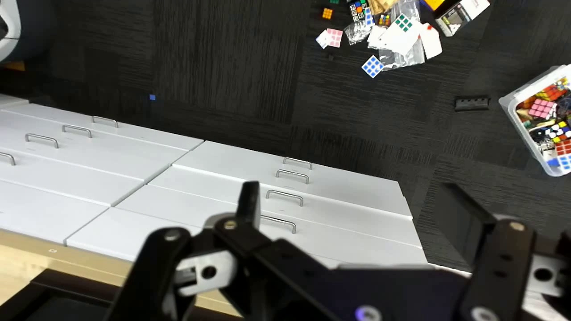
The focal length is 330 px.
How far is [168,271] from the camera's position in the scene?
0.297ft

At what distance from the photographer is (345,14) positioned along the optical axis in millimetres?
1188

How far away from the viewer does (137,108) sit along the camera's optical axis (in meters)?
1.463

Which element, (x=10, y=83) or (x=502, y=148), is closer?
(x=502, y=148)

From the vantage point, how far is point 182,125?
145.6 centimetres

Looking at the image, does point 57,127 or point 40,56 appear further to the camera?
point 40,56

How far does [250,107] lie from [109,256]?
2.832 feet

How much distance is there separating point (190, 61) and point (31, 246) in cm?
92.8

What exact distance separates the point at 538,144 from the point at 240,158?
3.432 ft

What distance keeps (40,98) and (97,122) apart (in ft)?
1.570

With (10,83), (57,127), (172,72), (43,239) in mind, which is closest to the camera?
(43,239)

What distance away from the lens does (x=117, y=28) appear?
4.428 ft

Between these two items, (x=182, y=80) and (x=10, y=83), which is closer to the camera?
(x=182, y=80)

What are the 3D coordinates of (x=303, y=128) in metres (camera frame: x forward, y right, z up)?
(1.368, 0.067, 0.137)

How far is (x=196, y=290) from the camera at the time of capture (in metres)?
0.114

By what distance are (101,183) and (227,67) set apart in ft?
2.231

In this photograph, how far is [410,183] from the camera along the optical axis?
1.378 m

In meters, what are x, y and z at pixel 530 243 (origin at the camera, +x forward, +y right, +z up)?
(0.106, 0.078, -0.027)

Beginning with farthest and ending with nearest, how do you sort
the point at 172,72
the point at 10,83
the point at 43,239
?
the point at 10,83 → the point at 172,72 → the point at 43,239

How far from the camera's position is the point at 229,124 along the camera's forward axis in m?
1.416

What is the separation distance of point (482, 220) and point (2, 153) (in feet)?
3.925

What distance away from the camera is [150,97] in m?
1.435

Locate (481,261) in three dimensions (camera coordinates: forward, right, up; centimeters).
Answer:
(9.1, 5.4, -2.8)
